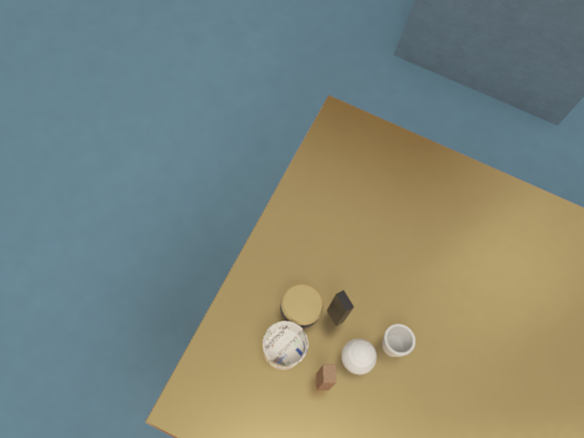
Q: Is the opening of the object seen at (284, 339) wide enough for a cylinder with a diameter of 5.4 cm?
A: Yes
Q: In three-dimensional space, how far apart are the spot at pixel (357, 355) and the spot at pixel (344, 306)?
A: About 9.5 cm
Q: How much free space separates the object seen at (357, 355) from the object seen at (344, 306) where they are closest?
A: About 4.2 cm
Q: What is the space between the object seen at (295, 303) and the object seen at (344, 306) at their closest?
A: About 1.1 cm
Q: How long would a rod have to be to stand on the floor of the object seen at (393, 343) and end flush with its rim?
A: About 4.2 cm
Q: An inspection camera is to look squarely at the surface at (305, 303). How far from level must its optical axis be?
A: About 90°
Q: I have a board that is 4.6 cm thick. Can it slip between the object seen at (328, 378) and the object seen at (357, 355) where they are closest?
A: No
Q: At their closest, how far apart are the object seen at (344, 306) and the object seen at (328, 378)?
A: About 9.5 cm
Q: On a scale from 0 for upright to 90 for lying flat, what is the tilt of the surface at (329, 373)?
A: About 90°
